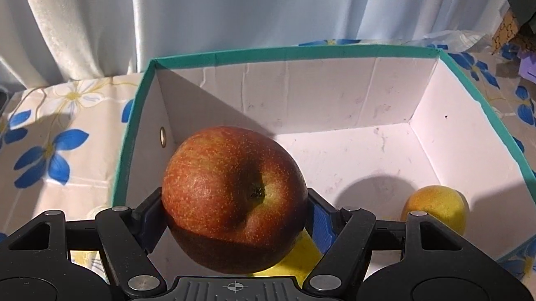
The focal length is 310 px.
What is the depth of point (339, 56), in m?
0.261
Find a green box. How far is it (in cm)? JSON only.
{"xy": [336, 52], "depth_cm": 25.8}
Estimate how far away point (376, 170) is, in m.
0.287
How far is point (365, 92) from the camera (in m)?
0.292
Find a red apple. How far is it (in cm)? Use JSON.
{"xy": [236, 200], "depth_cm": 10.7}
